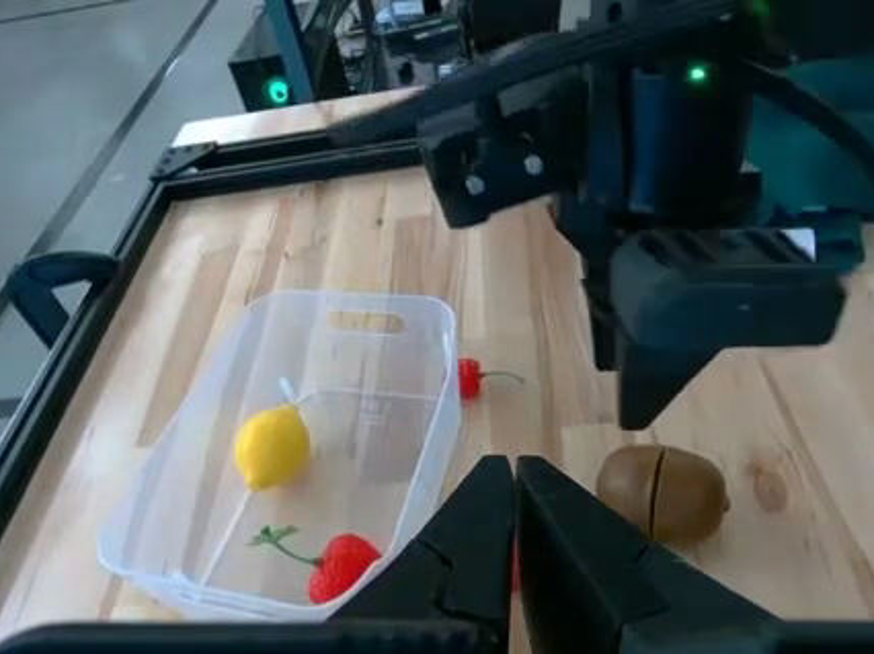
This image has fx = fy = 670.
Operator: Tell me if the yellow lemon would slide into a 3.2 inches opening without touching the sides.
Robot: Yep.
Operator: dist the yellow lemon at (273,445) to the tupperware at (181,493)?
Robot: 2.9 inches.
